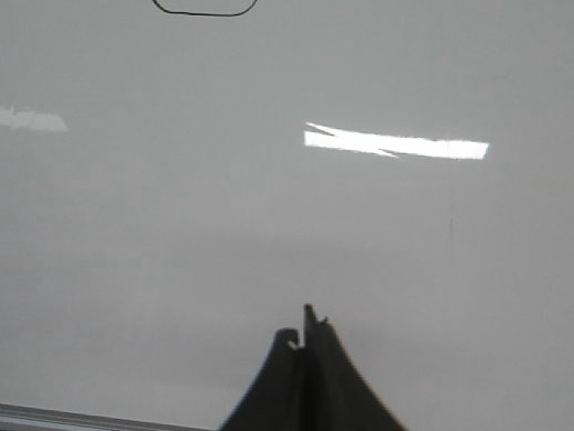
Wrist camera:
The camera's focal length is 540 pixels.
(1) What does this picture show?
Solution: A dark, blurry gripper points at a glossy, pale whiteboard-like surface with a bright reflection on it and part of a black line at the top.
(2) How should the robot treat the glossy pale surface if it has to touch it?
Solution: Touch it lightly and avoid dragging the gripper's hard tip across it, so it doesn't get scratched.
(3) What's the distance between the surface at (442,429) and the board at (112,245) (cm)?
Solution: roughly 24.5 cm
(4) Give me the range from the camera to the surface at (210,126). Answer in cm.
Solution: Maybe 36.0 cm.
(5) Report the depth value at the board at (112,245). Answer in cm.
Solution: I'd say 37.1 cm.
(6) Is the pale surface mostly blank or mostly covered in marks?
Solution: Mostly blank
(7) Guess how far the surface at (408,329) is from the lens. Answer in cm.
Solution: Depth: 33.8 cm.
